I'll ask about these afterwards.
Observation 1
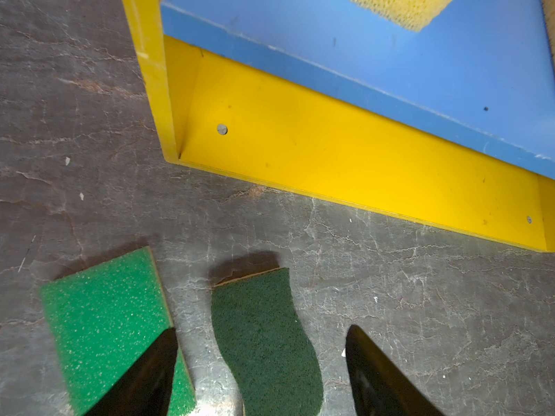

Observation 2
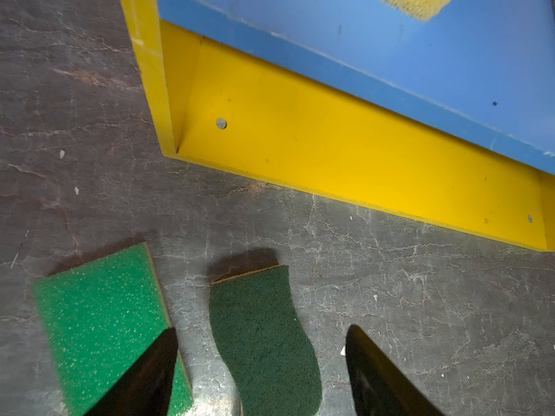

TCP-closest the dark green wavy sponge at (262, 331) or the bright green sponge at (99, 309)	the dark green wavy sponge
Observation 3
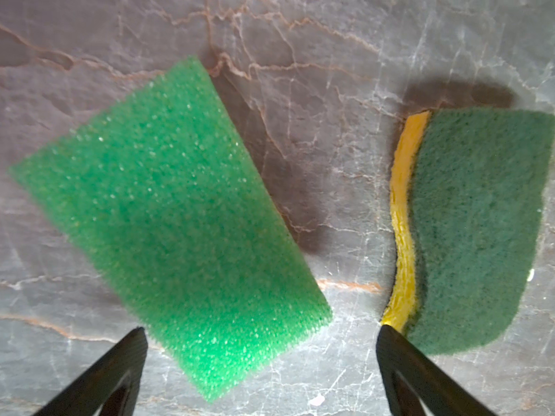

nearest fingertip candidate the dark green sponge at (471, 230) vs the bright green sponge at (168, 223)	the bright green sponge
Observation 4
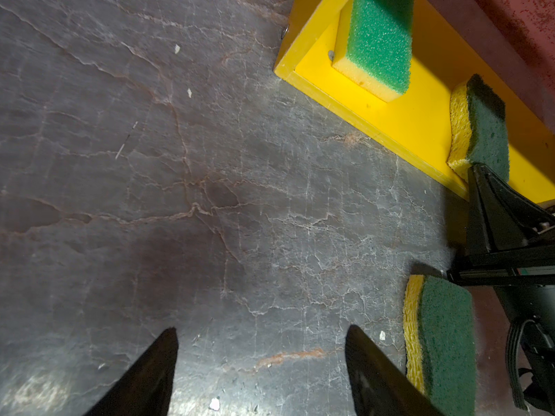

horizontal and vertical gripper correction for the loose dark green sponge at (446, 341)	154 millimetres to the right, 95 millimetres down
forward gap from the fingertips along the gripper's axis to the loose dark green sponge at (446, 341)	64 millimetres
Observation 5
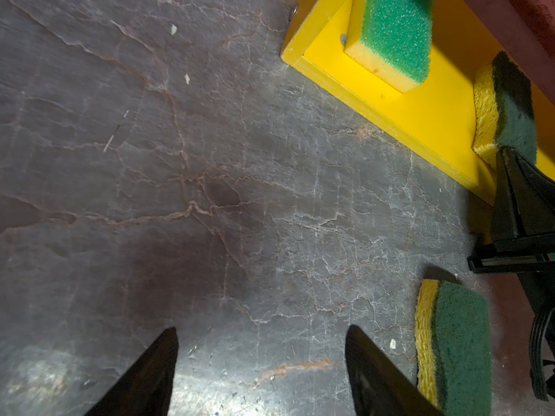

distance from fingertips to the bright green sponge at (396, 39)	213 millimetres
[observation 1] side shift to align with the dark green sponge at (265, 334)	4 millimetres to the right
